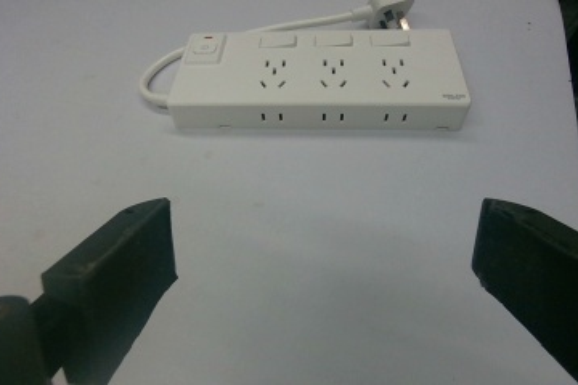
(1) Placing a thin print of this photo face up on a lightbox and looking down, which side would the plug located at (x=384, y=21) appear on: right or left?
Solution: Right
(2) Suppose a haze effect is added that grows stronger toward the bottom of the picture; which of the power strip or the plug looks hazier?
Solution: The power strip
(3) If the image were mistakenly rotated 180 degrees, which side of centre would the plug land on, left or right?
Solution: Left
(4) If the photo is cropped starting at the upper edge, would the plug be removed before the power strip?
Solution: Yes
